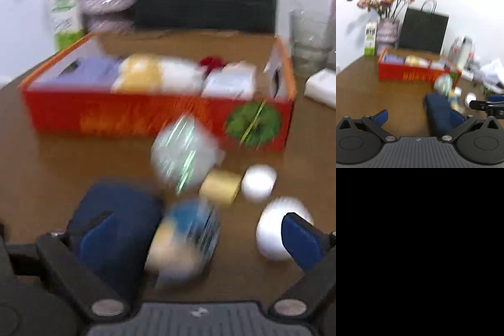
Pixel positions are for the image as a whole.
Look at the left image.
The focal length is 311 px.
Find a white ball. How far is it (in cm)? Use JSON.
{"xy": [258, 182], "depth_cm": 28.7}
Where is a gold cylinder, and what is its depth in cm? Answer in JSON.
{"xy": [221, 185], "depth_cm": 28.3}
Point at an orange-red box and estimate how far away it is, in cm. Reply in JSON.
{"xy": [157, 113], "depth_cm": 32.7}
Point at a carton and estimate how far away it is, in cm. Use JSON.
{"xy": [62, 5], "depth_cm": 58.0}
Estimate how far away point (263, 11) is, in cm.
46.9
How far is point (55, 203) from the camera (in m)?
0.278
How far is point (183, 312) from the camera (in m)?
0.055
